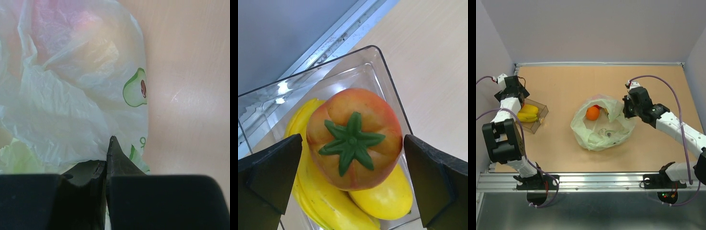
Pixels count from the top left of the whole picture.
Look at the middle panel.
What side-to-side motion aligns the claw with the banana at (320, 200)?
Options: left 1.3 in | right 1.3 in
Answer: left 1.3 in
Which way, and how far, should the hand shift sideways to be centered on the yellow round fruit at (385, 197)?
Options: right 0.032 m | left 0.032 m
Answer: right 0.032 m
